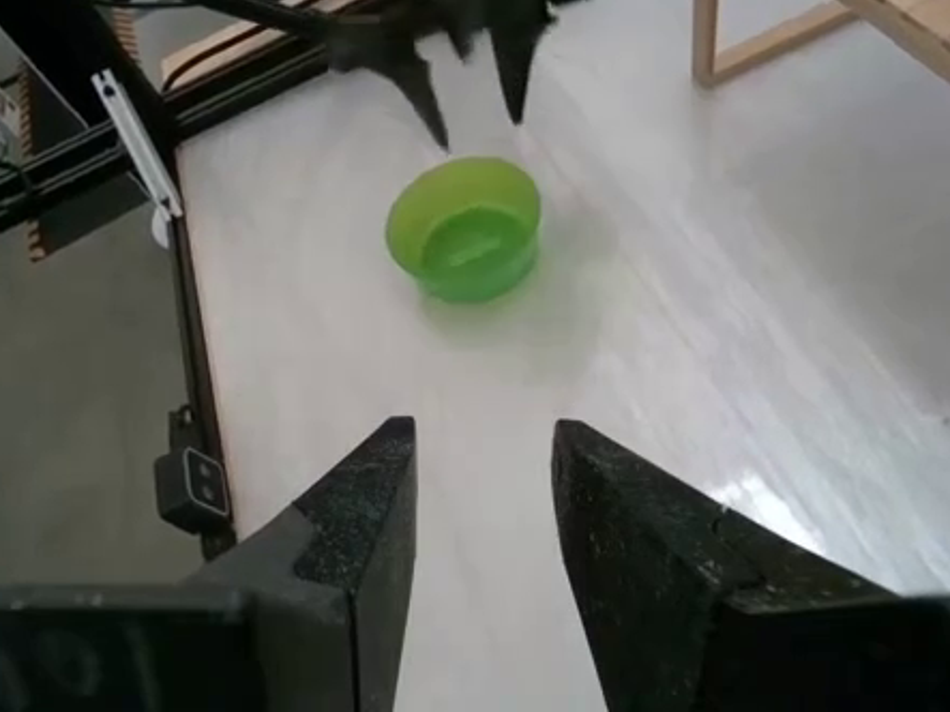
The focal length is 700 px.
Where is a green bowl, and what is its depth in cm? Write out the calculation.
Pixel: (468, 209)
Edge pixels: (387, 229), (537, 229)
Span in pixels = 537 - 387 = 150 px
Real span ≈ 11.7 cm
Distance = focal length * real span / span in pixels = 700 * 11.7 / 150 = 54.6 cm
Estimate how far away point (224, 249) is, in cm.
68.7
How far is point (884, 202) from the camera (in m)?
0.488
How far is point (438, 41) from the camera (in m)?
0.755
